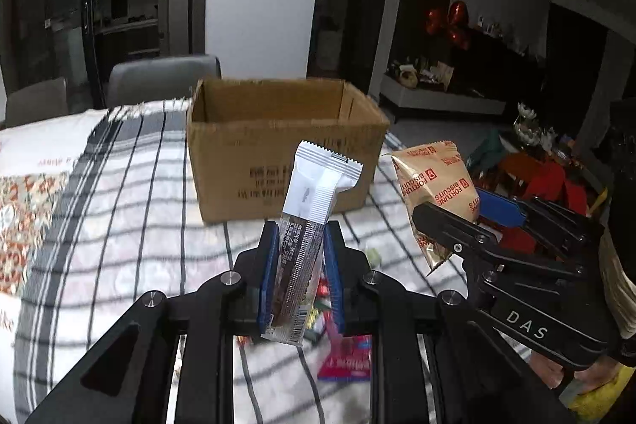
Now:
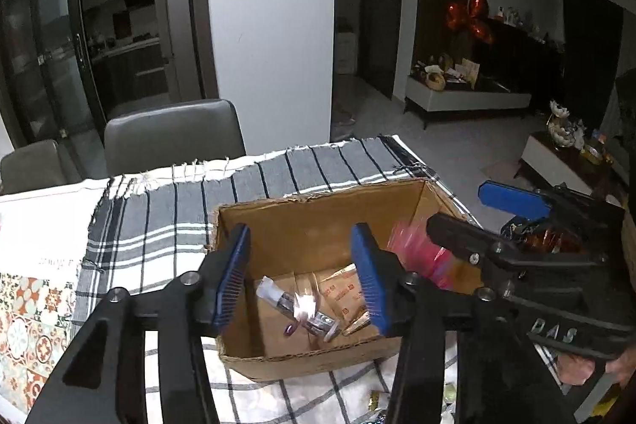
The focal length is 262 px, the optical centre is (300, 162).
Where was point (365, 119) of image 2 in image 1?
hidden
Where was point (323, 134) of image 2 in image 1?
hidden
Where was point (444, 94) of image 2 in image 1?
[416, 92]
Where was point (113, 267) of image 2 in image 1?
[106, 157]
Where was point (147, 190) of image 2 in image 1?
[141, 115]
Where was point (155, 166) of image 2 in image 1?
[150, 100]
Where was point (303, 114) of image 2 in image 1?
hidden
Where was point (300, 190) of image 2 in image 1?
hidden
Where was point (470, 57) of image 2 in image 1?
[445, 61]
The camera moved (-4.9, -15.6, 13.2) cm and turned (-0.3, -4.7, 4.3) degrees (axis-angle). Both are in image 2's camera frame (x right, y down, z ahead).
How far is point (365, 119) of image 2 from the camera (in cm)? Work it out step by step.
Same point in image 1: hidden, so can't triangulate
Estimated depth ~ 232.0 cm
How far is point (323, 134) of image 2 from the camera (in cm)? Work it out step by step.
Same point in image 1: hidden, so can't triangulate
Estimated depth ~ 152.3 cm
